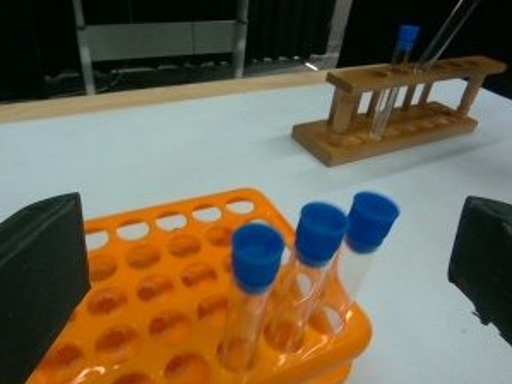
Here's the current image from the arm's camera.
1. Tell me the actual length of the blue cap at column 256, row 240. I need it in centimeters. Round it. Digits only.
2
